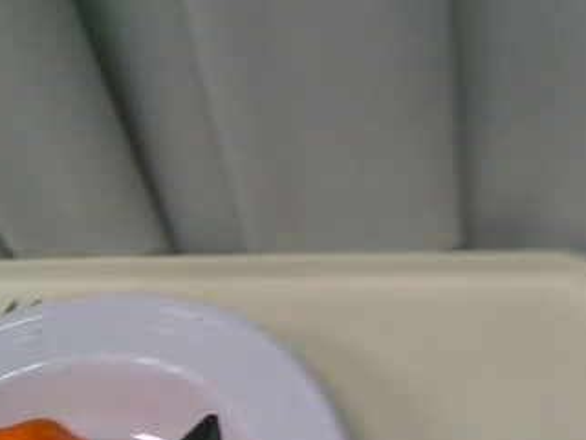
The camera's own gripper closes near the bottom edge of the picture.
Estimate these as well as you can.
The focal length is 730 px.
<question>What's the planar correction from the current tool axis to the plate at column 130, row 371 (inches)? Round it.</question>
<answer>left 4 inches; down 4 inches</answer>
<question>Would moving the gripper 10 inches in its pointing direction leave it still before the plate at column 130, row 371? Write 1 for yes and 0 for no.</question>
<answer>0</answer>
